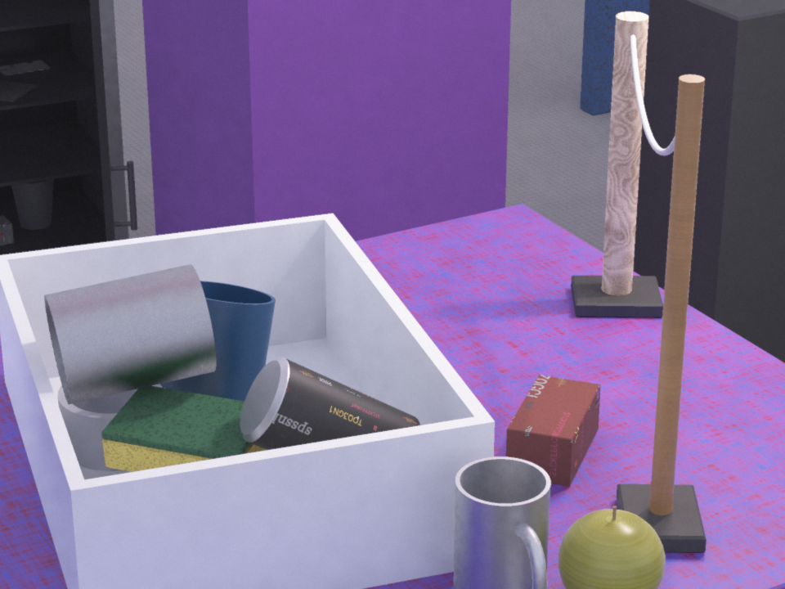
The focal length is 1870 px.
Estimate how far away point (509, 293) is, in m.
1.795
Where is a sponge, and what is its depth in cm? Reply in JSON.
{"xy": [173, 430], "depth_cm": 136.8}
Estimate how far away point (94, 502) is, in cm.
124.5
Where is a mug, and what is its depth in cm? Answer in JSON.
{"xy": [131, 333], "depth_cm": 137.0}
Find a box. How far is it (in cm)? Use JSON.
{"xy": [555, 426], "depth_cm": 147.1}
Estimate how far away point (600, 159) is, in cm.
414.0
